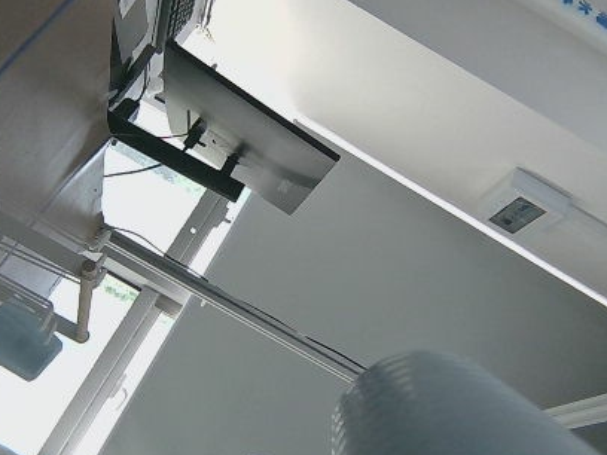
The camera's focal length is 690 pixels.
How far does the camera sit from pixel (386,375)?
A. 140 millimetres
B. 89 millimetres
C. 222 millimetres
D. 56 millimetres
C.

How far are pixel (75,61) and pixel (14,55) from each other?
A. 328 millimetres
B. 75 millimetres
C. 157 millimetres
D. 685 millimetres
C.

Given pixel (14,55) and pixel (75,61), return the one farther from the camera.
A. pixel (14,55)
B. pixel (75,61)
B.

I need to know: is pixel (362,55) over 6000 millimetres from the camera?
A. Yes
B. No
B.

Range to pixel (304,341)?
A. 2326 millimetres
B. 1442 millimetres
C. 3751 millimetres
B.

